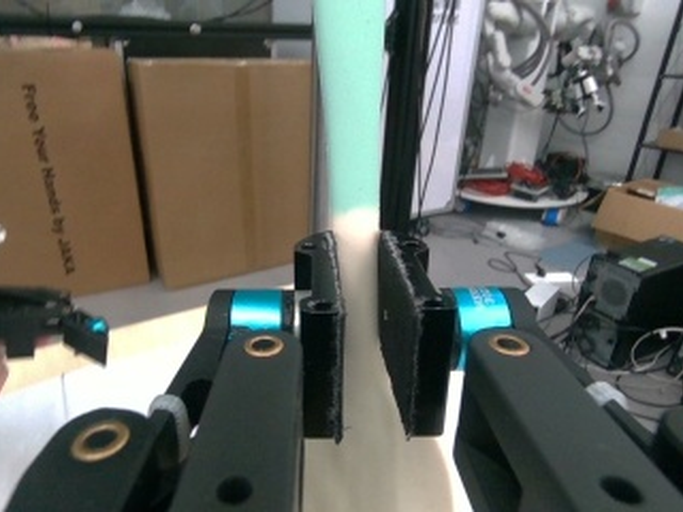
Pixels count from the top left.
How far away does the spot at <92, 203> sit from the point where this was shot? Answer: About 1.75 meters
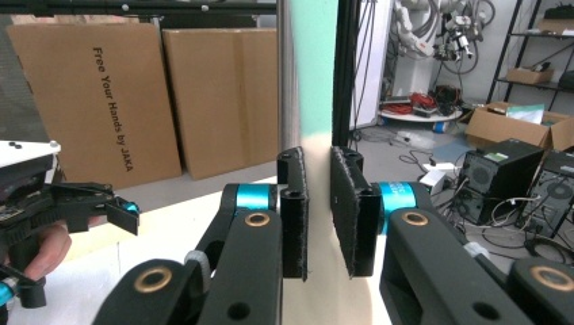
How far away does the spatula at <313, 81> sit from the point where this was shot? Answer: About 0.09 meters
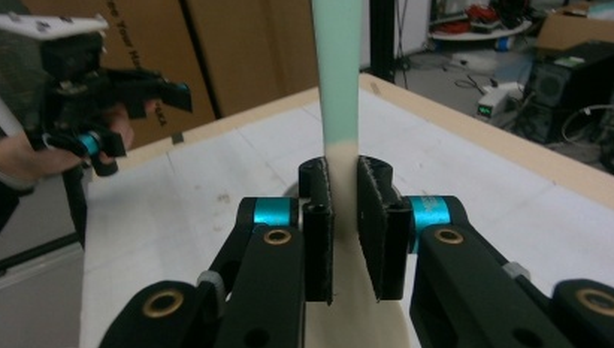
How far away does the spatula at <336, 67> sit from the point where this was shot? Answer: About 0.09 meters
